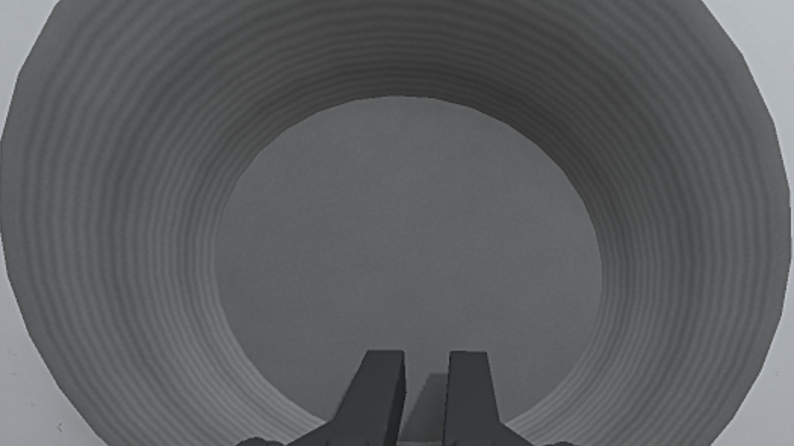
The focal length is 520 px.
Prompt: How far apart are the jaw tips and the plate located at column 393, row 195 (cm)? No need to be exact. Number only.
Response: 4

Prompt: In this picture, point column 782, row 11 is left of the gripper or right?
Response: right

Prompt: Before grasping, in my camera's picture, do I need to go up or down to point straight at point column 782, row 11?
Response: up

